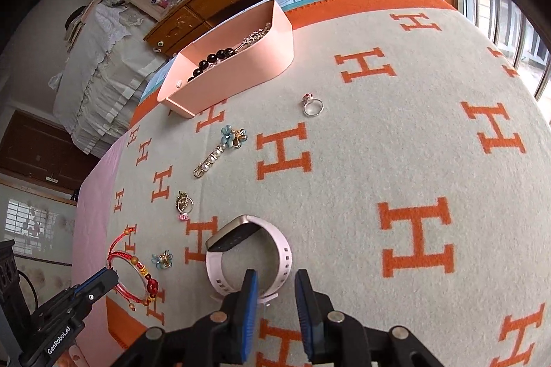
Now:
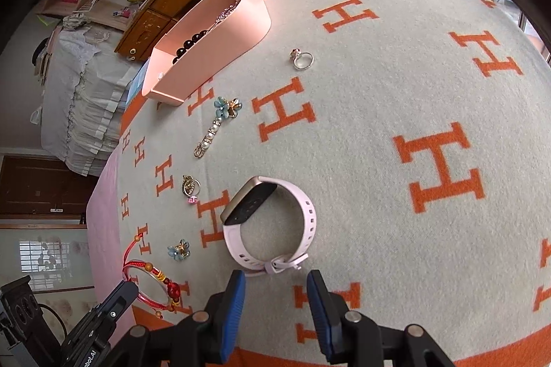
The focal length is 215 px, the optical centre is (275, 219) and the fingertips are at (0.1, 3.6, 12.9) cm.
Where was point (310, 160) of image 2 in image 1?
[297, 208]
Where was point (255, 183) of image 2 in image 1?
[243, 221]
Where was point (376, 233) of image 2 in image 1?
[342, 288]
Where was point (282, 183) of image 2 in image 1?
[266, 226]
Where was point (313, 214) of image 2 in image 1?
[289, 260]
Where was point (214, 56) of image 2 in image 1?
[233, 79]
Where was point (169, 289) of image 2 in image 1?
[148, 284]
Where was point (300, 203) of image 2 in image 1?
[279, 249]
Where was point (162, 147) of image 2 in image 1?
[165, 155]
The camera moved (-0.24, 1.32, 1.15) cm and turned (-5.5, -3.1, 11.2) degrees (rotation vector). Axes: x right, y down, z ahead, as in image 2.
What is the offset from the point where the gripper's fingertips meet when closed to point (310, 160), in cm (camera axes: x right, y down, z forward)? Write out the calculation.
Same point in image 1: (297, 208)
Lens distortion: too large to triangulate
Estimated depth ≈ 13.3 cm
Right of the camera ≈ 2.2 cm
Down from the camera ≈ -3.8 cm
Offset = (right, down, depth) - fingertips = (2.2, -3.8, 13.3) - (0.1, 3.6, 12.9) = (2.1, -7.4, 0.4) cm
Between the fingers? no
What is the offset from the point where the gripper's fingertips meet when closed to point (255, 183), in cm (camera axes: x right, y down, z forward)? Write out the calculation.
Same point in image 1: (243, 221)
Lens distortion: small
Corrected for the turn = (243, 221) rotated by (5.5, 3.1, -11.2) degrees = (254, 206)
Shift in y = 206 - 183 = 23 px
Pixels from centre = 206 - 219 = -13 px
Depth = (focal length * move down - pixels from centre * move ahead) / shift = (215 * 1.32 - (-13) * 1.15) / 23 = (283.8 - (-14.95)) / 23 = 298.75 / 23 = 13.0 cm
Right of the camera = (x - centre x) * depth / focal length = (255 - 275) * 13.0 / 215 = -1.2 cm
Down from the camera = (y - centre y) * depth / focal length = (183 - 219) * 13.0 / 215 = -2.2 cm
Offset = (right, down, depth) - fingertips = (-1.2, -2.2, 13.0) - (0.1, 3.6, 12.9) = (-1.3, -5.8, 0.1) cm
Between the fingers? no
